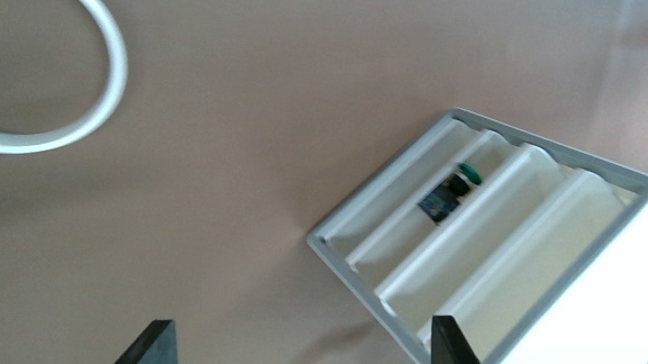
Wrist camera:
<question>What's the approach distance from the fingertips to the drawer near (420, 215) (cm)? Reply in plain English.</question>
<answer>The drawer near (420, 215) is 36.5 cm ahead.</answer>
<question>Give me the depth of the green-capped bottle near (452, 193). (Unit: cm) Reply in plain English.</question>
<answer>It's roughly 52.1 cm from the lens.</answer>
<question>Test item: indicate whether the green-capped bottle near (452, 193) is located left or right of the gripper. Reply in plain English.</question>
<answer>Right.</answer>
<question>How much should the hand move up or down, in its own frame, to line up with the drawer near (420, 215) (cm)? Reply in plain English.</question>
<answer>It's 3.3 cm down in the gripper's frame.</answer>
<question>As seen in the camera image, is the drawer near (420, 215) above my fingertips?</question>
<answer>Yes.</answer>
